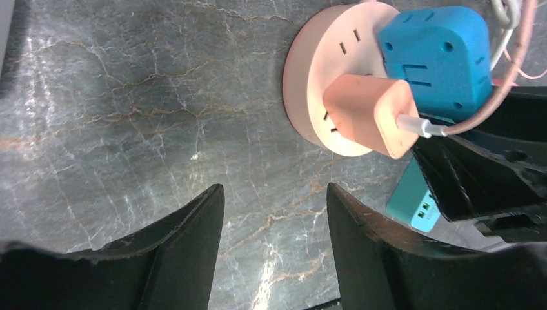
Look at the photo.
**If the gripper moved sideways into the small blue block at (x=433, y=39), which side of the gripper, right or left, would lead into the contact, as the camera sees it?**
Right

**In a y-up frame laid over the photo, is the y component of the offset vector from the small blue block at (x=433, y=39) toward the blue plug at (x=413, y=208) negative or positive?**
Negative

